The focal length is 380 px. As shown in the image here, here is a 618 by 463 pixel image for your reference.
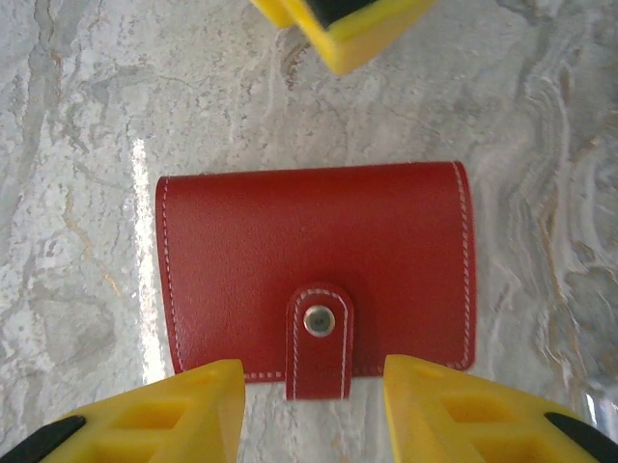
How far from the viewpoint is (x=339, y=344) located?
12.0 cm

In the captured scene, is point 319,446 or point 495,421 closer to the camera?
point 495,421

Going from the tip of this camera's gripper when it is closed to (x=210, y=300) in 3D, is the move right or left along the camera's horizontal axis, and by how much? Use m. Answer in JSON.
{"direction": "left", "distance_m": 0.034}

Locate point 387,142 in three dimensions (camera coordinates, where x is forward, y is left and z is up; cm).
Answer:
(14.7, -3.0, 3.5)

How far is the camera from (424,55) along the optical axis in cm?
14.8

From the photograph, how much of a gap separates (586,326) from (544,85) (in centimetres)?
9.5

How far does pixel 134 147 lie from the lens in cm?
14.9

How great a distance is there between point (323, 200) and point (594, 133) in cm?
11.2

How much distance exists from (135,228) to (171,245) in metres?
0.034

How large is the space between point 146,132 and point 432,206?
0.112 m

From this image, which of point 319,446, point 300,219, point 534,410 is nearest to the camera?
point 534,410

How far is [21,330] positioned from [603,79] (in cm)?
24.8

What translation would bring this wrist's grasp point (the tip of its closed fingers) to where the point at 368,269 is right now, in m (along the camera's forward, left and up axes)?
(0.029, -0.018, 0.023)

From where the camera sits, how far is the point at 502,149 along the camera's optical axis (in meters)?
0.146

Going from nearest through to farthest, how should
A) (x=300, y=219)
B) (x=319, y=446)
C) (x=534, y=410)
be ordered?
(x=534, y=410) < (x=300, y=219) < (x=319, y=446)

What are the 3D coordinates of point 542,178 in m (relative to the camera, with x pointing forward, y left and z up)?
(0.145, -0.090, 0.021)

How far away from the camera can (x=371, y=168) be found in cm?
12.9

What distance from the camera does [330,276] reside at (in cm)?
12.2

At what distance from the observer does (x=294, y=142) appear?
0.484 ft

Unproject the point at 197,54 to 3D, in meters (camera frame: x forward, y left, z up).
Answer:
(0.150, 0.045, 0.071)

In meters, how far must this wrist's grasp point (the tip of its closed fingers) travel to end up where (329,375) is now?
0.031

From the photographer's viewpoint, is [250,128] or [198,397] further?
[250,128]

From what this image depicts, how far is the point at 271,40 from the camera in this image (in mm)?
149

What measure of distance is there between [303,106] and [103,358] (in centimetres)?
12.6

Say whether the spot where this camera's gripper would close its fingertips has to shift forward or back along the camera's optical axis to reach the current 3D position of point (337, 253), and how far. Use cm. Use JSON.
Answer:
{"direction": "forward", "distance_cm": 2.8}

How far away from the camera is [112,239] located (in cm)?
14.8
